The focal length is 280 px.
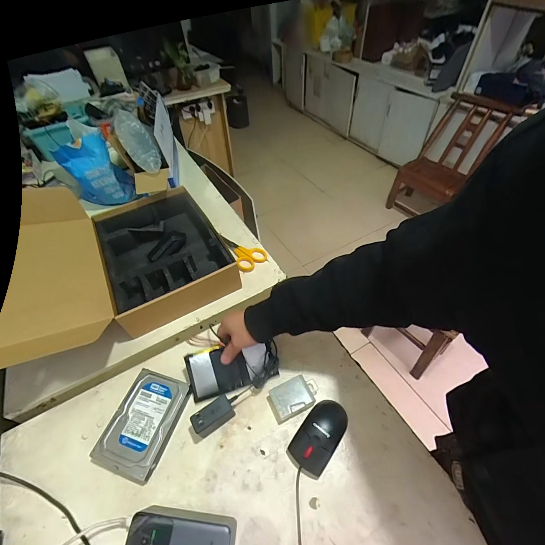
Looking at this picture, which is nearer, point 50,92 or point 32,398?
point 32,398

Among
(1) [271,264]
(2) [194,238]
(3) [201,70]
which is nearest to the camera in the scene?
(1) [271,264]

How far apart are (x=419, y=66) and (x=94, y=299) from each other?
182.9cm

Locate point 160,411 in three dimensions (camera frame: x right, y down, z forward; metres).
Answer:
(-0.184, 0.230, 0.465)

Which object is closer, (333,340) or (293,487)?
(293,487)

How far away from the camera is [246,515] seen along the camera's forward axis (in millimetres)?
396

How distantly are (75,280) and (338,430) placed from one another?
608 mm

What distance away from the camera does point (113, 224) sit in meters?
0.724

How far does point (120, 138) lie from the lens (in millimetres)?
659

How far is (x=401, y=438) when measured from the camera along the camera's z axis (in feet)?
1.470

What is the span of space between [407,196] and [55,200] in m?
1.903

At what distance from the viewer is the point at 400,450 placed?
1.438 feet

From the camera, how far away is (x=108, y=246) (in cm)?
64.9

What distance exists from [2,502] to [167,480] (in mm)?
235

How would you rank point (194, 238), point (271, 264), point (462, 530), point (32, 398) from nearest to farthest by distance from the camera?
point (462, 530)
point (32, 398)
point (271, 264)
point (194, 238)

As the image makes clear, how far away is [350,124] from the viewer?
2.160 m

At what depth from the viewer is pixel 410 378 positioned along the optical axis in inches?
49.16

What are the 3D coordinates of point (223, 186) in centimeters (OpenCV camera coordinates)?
(-20.0, -35.3, 115.8)

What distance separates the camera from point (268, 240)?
1982mm

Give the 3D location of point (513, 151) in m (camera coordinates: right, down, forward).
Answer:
(0.168, -0.084, 0.196)

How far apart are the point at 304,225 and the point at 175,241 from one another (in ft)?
4.780

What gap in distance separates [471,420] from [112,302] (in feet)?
1.974

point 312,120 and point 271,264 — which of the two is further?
point 312,120
